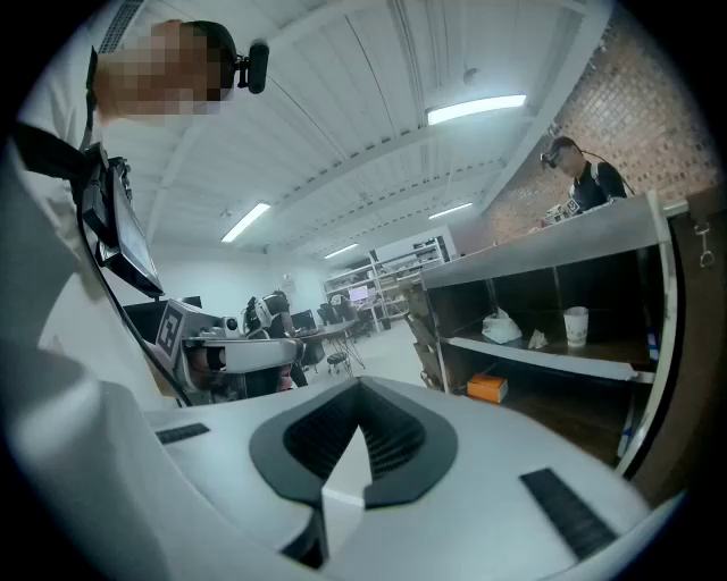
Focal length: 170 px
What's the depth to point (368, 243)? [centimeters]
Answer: 422
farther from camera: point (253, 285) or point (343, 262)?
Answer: point (343, 262)
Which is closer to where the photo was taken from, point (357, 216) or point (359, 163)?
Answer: point (359, 163)
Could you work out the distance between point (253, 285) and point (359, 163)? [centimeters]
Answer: 303
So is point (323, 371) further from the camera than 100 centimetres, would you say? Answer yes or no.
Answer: yes
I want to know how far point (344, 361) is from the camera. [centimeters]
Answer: 256
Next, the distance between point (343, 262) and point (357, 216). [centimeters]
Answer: 143
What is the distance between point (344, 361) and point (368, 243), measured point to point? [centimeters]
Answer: 287
